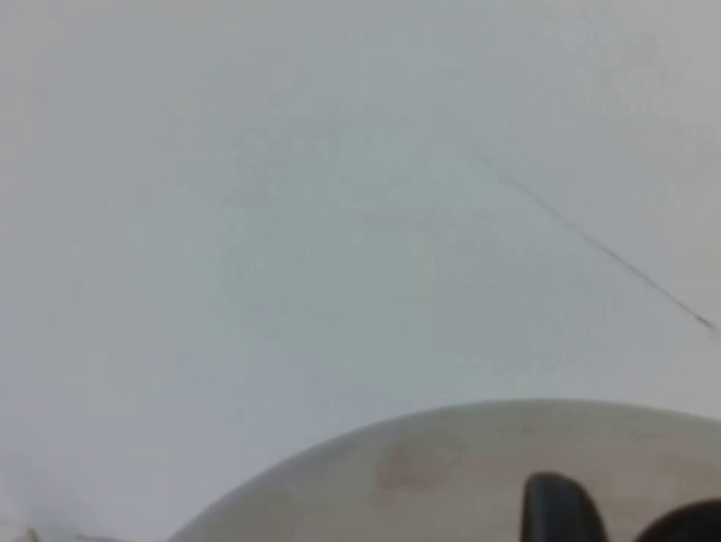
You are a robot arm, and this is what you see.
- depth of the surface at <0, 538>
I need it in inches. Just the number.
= 31.1
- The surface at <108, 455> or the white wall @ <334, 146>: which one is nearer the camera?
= white wall @ <334, 146>
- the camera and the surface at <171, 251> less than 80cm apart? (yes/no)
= Yes.
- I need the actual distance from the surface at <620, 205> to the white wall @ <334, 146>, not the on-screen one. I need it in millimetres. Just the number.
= 152
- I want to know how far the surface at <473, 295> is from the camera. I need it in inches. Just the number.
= 18.8
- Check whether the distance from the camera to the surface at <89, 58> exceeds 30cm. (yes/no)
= Yes.
